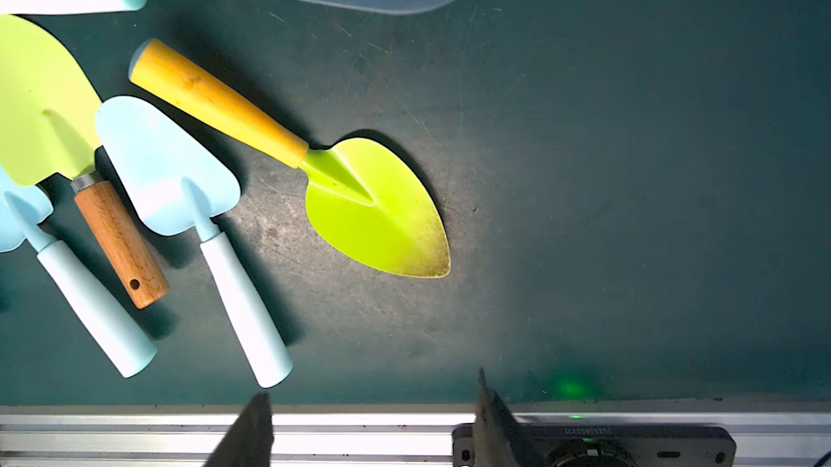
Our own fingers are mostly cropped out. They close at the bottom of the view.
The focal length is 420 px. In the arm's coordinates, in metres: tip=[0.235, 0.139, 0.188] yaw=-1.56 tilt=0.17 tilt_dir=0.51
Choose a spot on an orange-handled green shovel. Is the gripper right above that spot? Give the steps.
Orange-handled green shovel: pixel (371, 209)
Spot straight below the gripper: (398, 178)
Gap right in the image ≈ -0.016 m
Gap up in the image ≈ -0.020 m
Image right, in the arm's axes = (cos(yaw), sin(yaw)) = (cos(-1.56), sin(-1.56)) = (0.011, -1.000)
Image up, in the arm's axes = (-sin(yaw), cos(yaw)) = (1.000, 0.011)
Move = gap right × image right + gap up × image up = -0.016 × (0.011, -1.000) + (-0.020) × (1.000, 0.011) = (-0.020, 0.016) m
Goal = tip + move = (0.235, 0.139) + (-0.020, 0.016) = (0.215, 0.155) m
Length of the move = √((-0.020)² + 0.016²) = 0.026 m
Lined up (within 0.02 m)? 0.026 ≥ 0.02, so no
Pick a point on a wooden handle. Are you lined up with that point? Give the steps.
Wooden handle: pixel (165, 72)
Spot straight below the gripper: (398, 178)
Gap right in the image ≈ -0.122 m
Gap up in the image ≈ 0.060 m
Image right, in the arm's axes = (cos(yaw), sin(yaw)) = (cos(-1.56), sin(-1.56)) = (0.011, -1.000)
Image up, in the arm's axes = (-sin(yaw), cos(yaw)) = (1.000, 0.011)
Move = gap right × image right + gap up × image up = -0.122 × (0.011, -1.000) + 0.060 × (1.000, 0.011) = (0.059, 0.123) m
Goal = tip + move = (0.235, 0.139) + (0.059, 0.123) = (0.294, 0.262) m
Length of the move = √(0.059² + 0.123²) = 0.136 m
Lined up (within 0.02 m)? 0.136 ≥ 0.02, so no
